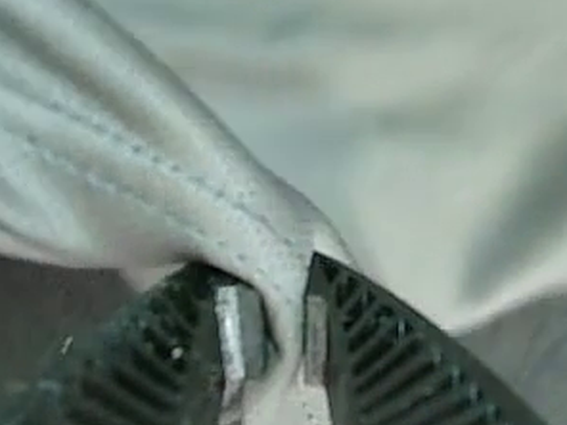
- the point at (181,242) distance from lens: 0.140 m
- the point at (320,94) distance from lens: 0.143 m
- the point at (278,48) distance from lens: 0.140 m
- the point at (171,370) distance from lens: 0.107 m
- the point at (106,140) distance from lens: 0.137 m
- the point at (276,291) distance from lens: 0.132 m
